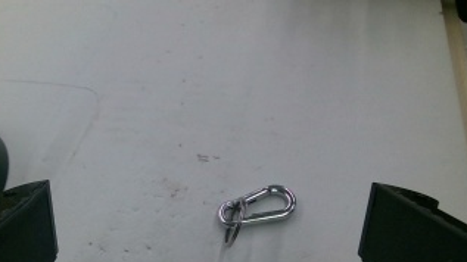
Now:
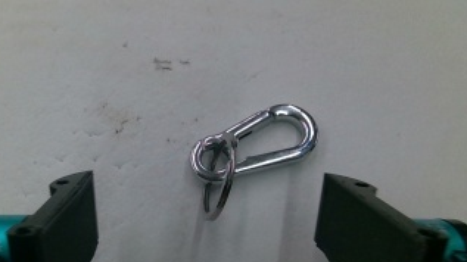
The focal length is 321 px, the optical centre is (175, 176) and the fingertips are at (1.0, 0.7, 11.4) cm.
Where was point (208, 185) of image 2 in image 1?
[228, 229]
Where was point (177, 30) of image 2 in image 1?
[213, 138]
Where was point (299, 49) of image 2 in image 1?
[287, 154]
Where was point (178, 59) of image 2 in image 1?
[213, 155]
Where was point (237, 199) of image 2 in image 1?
[246, 239]
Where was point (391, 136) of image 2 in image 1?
[342, 207]
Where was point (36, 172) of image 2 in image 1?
[119, 217]
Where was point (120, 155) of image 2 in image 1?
[173, 209]
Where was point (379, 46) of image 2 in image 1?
[335, 155]
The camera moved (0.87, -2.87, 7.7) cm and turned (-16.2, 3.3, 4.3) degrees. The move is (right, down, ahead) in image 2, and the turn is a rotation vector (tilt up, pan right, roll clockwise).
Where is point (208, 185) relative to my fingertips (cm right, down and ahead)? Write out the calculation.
In image 1: (228, 229)
Lens distortion: small
Without the rotation = (228, 229) rotated by (16.2, -3.3, -4.3) degrees = (209, 134)
Disparity in y = 134 - 185 = -51 px
Pixels from centre = 134 - 176 = -42 px
Depth = (focal length * move down - pixels from centre * move ahead) / disparity = (321 * (-2.87) - (-42) * 7.7) / (-51) = (-921.27 - (-323.4)) / (-51) = -597.87 / (-51) = 11.7 cm
Right of the camera = (x - centre x) * depth / focal length = (208 - 175) * 11.7 / 321 = 1.2 cm
Down from the camera = (y - centre y) * depth / focal length = (185 - 176) * 11.7 / 321 = 0.3 cm
Offset = (right, down, depth) - fingertips = (1.2, 0.3, 11.7) - (1.0, 0.7, 11.4) = (0.2, -0.4, 0.3) cm
Is that point where the fingertips would close? yes
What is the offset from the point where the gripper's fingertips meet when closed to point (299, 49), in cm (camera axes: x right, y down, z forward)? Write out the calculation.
In image 1: (287, 154)
Lens distortion: small
Without the rotation = (287, 154) rotated by (16.2, -3.3, -4.3) degrees = (268, 51)
Disparity in x = 268 - 299 = -31 px
Pixels from centre = 268 - 175 = 93 px
Depth = (focal length * move right - pixels from centre * move ahead) / disparity = (321 * 0.87 - 93 * 7.7) / (-31) = (279.27 - 716.1) / (-31) = -436.83 / (-31) = 14.1 cm
Right of the camera = (x - centre x) * depth / focal length = (299 - 175) * 14.1 / 321 = 5.4 cm
Down from the camera = (y - centre y) * depth / focal length = (49 - 176) * 14.1 / 321 = -5.6 cm
Offset = (right, down, depth) - fingertips = (5.4, -5.6, 14.1) - (1.0, 0.7, 11.4) = (4.4, -6.3, 2.7) cm
Is that point where the fingertips would close? no
